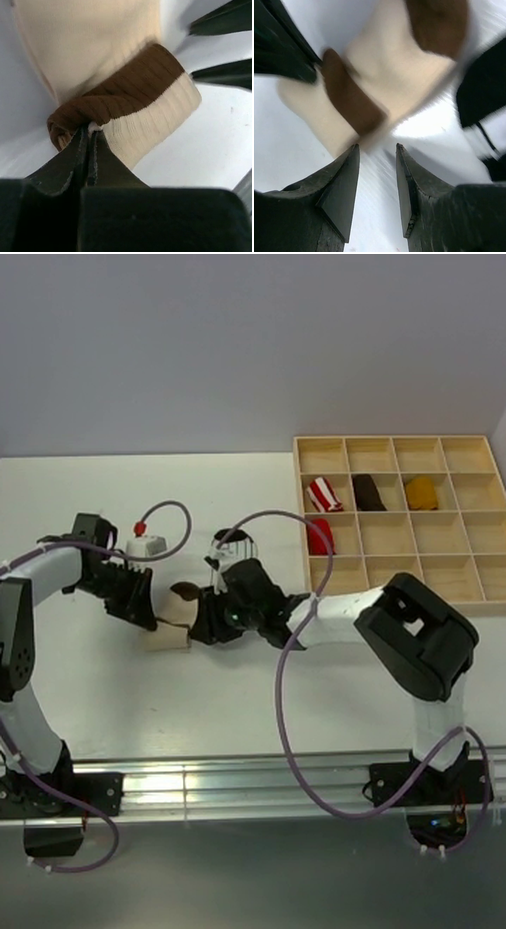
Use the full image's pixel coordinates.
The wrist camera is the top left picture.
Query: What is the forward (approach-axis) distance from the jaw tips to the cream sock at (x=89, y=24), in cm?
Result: 3.1 cm
